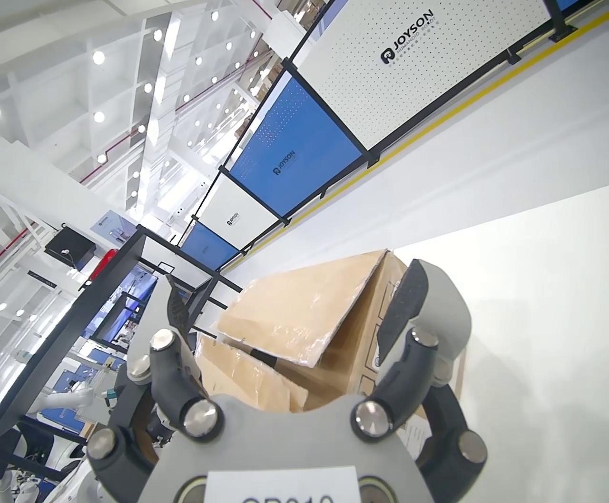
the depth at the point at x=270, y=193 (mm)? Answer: 2968
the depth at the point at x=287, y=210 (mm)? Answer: 3129
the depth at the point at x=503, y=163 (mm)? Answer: 1041
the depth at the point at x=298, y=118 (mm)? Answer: 2171
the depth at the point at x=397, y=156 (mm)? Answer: 1948
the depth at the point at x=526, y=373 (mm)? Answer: 194
